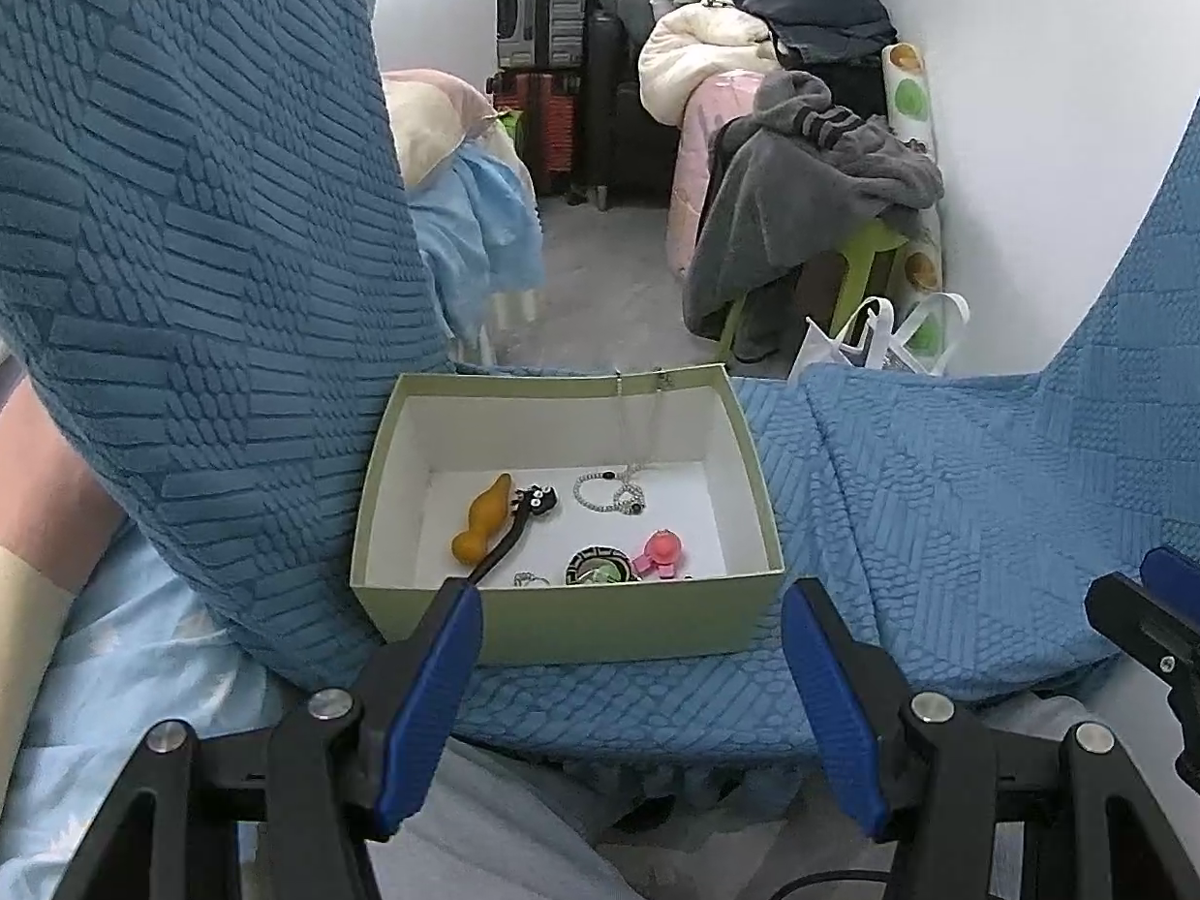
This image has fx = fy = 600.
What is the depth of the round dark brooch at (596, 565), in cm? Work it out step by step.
Actual size: about 4.6 cm
Edges: (566, 566), (630, 564)
Apparent size = sqrt((630 - 566)^2 + (566 - 564)^2) = 64 px
Depth = focal length * actual size / apparent size = 600 * 4.6 / 64 = 43.1 cm
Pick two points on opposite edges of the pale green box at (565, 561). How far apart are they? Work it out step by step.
Actual size: about 19.8 cm
Edges: (560, 378), (569, 664)
Apparent size = sqrt((569 - 560)^2 + (664 - 378)^2) = 286 px
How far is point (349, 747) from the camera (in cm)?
6.8
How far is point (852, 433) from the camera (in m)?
0.54
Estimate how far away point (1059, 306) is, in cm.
70.9
